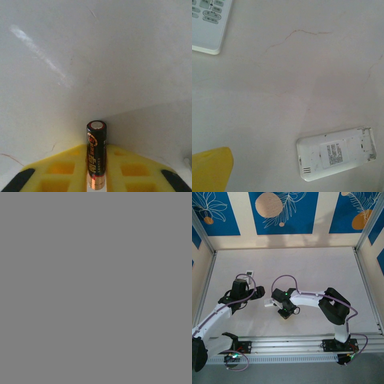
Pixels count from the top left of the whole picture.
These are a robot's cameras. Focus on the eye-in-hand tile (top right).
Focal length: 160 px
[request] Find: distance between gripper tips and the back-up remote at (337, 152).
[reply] 0.132m
